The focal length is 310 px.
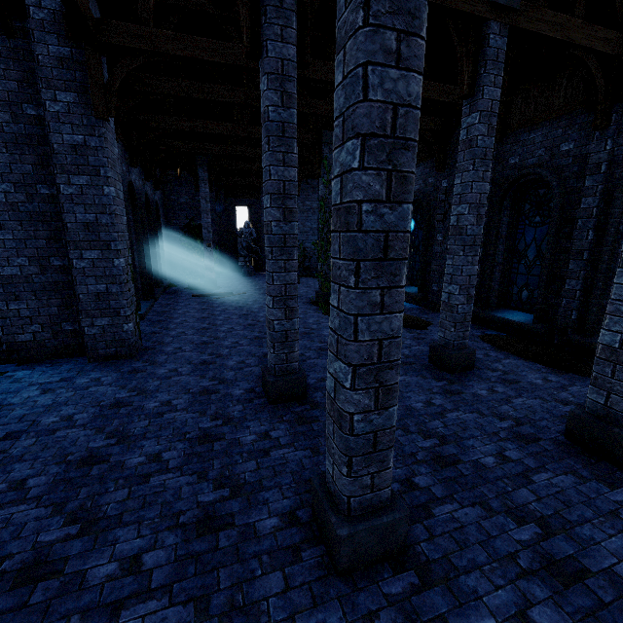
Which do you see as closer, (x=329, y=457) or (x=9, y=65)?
(x=329, y=457)

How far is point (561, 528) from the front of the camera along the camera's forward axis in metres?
3.23

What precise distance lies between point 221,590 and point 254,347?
239 inches

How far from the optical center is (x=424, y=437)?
4.68 m

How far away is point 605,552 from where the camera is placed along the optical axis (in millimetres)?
2982

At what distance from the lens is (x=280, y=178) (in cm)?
484

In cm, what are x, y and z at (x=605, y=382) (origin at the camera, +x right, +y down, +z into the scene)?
(395, 95, 418)

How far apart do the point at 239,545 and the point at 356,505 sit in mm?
1269

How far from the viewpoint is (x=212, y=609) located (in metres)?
2.51

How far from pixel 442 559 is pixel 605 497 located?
2.30m

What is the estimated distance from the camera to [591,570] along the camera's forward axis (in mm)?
2816

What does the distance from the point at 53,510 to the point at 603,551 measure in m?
5.65

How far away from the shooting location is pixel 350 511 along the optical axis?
275 centimetres

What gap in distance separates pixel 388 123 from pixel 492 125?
5317 mm

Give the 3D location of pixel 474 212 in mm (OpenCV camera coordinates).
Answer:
(3255, -1973, 6219)

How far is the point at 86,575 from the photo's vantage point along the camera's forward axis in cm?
276

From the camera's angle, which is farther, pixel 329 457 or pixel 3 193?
pixel 3 193

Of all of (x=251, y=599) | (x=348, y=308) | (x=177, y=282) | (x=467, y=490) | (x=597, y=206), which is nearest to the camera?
(x=348, y=308)

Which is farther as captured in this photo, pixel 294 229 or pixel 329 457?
pixel 294 229

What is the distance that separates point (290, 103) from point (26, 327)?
768cm

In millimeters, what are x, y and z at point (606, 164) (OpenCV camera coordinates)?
(6609, -3299, 6969)

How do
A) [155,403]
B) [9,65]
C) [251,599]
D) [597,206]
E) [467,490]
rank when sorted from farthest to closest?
[597,206] → [9,65] → [155,403] → [467,490] → [251,599]

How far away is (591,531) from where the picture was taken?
320 cm
